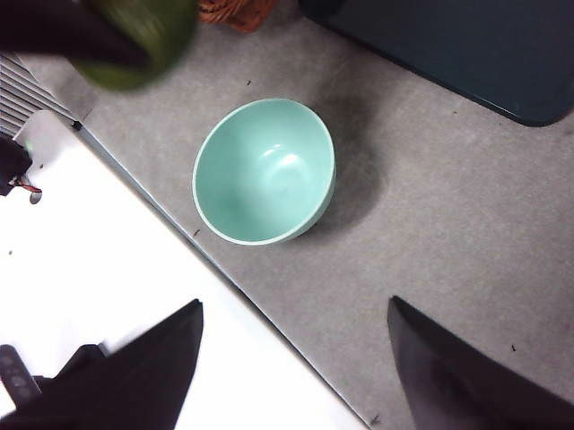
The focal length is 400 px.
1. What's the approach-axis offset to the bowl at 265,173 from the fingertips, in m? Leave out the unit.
0.249
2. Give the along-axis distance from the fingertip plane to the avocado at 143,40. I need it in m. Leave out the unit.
0.049
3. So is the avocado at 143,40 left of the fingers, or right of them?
left
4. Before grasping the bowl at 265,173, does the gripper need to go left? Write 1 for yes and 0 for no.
1
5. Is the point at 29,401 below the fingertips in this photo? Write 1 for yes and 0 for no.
1
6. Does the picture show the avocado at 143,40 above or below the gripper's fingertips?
above
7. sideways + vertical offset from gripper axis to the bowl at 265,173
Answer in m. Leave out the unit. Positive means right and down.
(-0.027, 0.026)
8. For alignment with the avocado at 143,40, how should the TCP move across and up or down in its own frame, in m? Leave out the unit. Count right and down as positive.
(-0.053, -0.077)
